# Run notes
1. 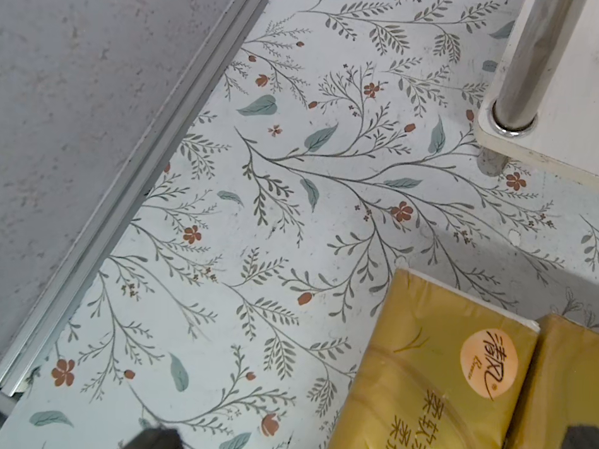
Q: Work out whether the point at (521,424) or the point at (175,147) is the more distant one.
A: The point at (175,147).
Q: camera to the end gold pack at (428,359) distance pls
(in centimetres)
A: ~20.8 centimetres.
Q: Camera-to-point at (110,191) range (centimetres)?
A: ~41.7 centimetres.
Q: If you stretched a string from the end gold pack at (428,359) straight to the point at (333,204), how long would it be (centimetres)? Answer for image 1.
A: ~14.8 centimetres.
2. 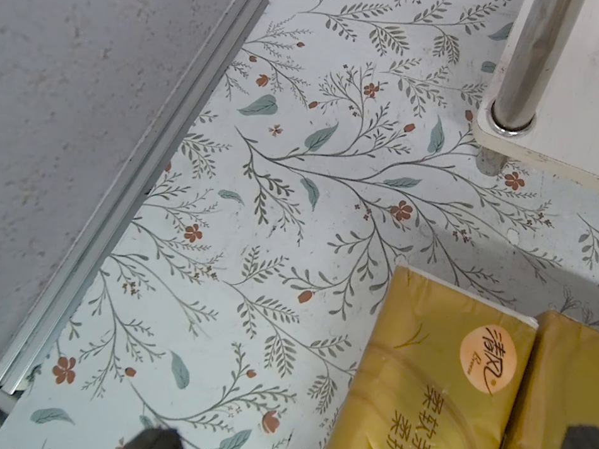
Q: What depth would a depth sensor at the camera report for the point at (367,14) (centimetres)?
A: ~37.6 centimetres.
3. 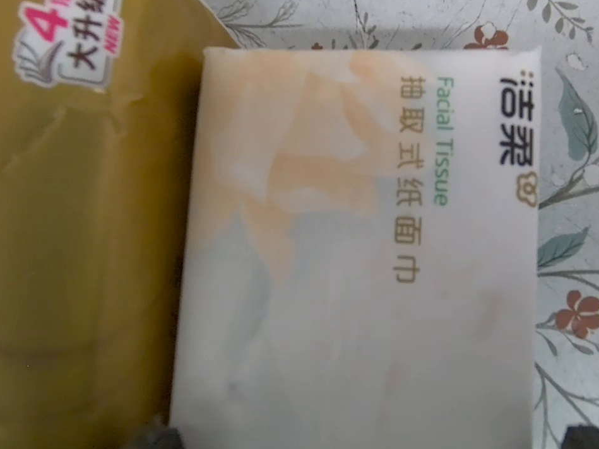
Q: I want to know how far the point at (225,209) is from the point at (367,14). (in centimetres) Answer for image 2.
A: ~20.6 centimetres.
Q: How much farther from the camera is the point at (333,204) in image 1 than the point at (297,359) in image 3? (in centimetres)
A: 23.4 centimetres.
